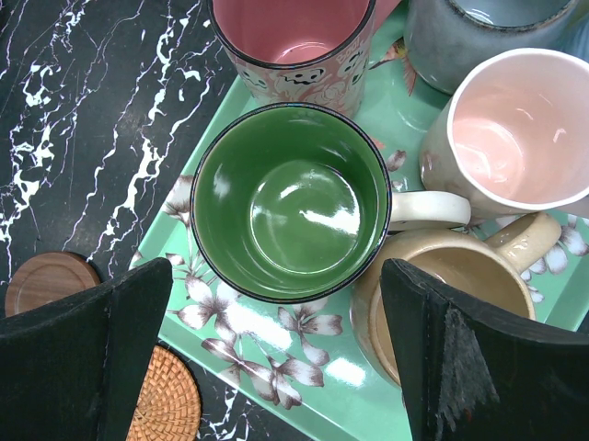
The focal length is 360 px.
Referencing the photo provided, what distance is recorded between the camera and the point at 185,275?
11.70 inches

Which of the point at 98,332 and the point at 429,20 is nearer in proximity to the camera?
the point at 98,332

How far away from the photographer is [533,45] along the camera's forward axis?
0.200 meters

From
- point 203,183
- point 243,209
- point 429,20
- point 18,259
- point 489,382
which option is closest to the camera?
point 489,382

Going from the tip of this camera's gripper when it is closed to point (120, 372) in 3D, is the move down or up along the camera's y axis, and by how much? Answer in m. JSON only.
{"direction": "down", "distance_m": 0.026}

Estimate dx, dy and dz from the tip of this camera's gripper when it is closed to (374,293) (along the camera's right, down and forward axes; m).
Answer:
(0.050, 0.020, 0.044)

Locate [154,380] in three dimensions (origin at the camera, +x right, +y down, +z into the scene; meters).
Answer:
(-0.115, 0.128, 0.294)

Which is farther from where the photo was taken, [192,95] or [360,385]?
[192,95]

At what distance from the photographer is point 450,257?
22.4 centimetres

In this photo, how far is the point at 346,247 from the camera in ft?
0.898

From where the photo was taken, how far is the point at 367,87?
0.290 m

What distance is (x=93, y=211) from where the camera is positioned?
315mm

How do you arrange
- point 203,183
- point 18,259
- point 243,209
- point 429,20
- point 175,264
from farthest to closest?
point 18,259 → point 175,264 → point 243,209 → point 429,20 → point 203,183

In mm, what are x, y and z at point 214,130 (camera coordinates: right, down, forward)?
(-65, -76, 292)

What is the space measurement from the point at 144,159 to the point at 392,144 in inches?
8.23

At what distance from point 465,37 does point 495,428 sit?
0.681ft

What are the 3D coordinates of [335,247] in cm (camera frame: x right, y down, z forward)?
(3.0, 1.8, 27.4)

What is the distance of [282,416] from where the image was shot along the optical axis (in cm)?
26.4

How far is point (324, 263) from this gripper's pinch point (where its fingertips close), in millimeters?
128

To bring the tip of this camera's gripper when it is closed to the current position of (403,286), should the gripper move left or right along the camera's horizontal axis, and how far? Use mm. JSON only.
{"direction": "right", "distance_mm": 44}

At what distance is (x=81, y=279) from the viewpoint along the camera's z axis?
1.001 ft

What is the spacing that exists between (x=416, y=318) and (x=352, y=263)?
0.083 m

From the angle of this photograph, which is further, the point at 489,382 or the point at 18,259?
the point at 18,259

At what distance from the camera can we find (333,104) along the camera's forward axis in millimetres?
229

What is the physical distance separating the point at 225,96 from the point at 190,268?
0.148 metres

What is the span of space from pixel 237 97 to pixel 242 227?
0.111m

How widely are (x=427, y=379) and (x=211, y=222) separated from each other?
5.24 inches
